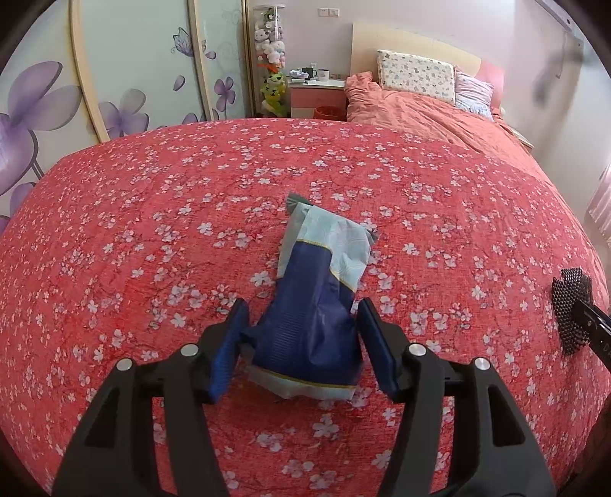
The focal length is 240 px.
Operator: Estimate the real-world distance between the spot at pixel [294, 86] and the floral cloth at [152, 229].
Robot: approx. 166.3 cm
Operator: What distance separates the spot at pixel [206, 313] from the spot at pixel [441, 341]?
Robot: approx. 13.7 cm
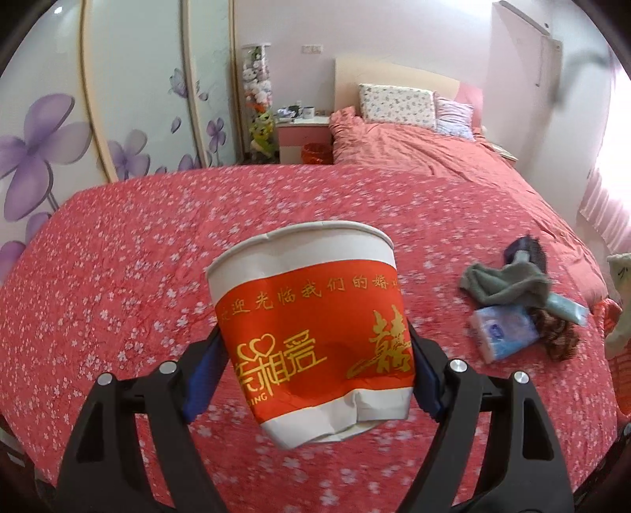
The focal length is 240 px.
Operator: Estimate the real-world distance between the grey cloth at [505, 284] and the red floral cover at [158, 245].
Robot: approx. 40.2 cm
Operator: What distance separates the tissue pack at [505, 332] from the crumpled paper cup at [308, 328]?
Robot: approx. 19.7 cm
